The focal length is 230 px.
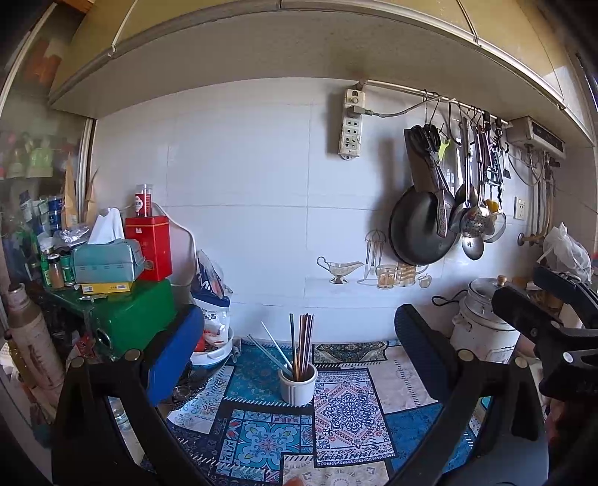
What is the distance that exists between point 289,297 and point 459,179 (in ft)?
2.12

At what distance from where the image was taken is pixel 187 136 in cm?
59.0

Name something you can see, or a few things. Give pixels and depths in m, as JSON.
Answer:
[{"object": "chopsticks", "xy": [302, 346], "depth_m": 0.535}, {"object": "white holder", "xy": [298, 385], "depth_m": 0.443}, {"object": "green box", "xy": [138, 318], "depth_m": 0.454}, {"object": "patterned mat", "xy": [336, 419], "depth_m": 0.417}]

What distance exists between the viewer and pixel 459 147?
549mm

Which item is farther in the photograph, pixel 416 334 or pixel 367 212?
pixel 367 212

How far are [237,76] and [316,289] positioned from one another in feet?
2.20

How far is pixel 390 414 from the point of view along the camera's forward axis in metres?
0.41

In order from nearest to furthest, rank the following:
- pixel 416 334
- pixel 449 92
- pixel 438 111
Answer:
pixel 416 334, pixel 449 92, pixel 438 111

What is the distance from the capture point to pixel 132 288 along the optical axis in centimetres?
50.2

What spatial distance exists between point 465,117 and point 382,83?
29.1cm

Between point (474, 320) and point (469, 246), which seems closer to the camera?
point (474, 320)

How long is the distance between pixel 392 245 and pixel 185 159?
25.65 inches

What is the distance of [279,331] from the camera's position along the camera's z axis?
68.6cm

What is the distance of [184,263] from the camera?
2.159ft

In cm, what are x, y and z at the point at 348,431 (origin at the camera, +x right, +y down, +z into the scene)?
(11.0, 43.1, 37.5)

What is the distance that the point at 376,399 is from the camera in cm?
46.9

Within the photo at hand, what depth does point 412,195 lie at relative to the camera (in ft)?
1.75

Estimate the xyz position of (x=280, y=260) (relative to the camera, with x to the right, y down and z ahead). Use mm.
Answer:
(-54, 56, 645)
